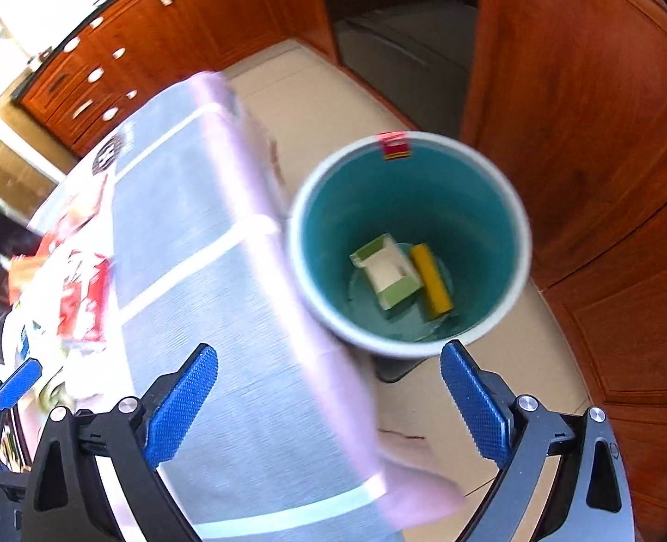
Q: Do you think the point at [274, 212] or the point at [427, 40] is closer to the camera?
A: The point at [274, 212]
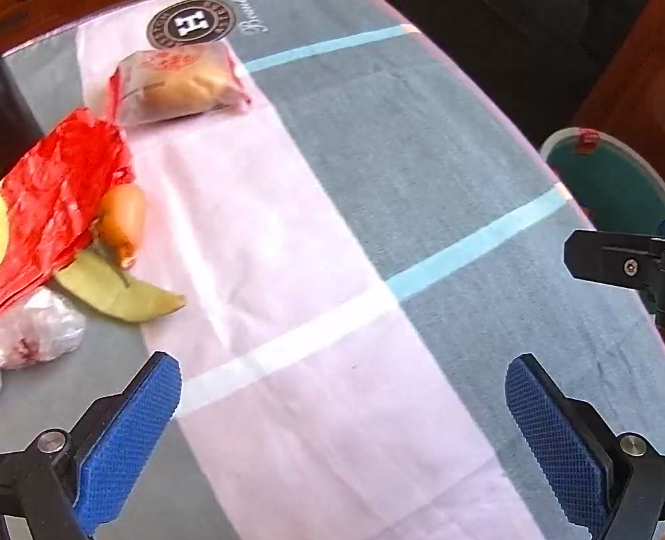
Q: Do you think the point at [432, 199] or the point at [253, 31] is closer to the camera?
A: The point at [432, 199]
